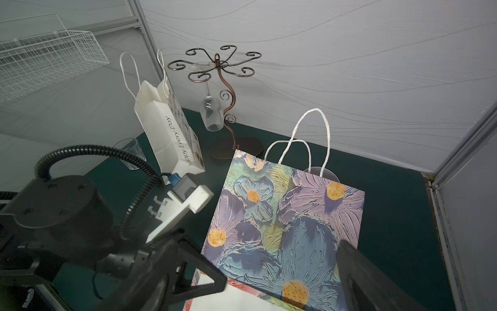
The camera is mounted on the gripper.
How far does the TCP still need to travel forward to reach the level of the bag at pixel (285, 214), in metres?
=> 0.12 metres.
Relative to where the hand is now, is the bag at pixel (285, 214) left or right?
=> Right.
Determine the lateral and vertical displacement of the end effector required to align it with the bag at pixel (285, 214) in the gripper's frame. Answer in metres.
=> Right by 0.04 metres / down by 0.10 metres.
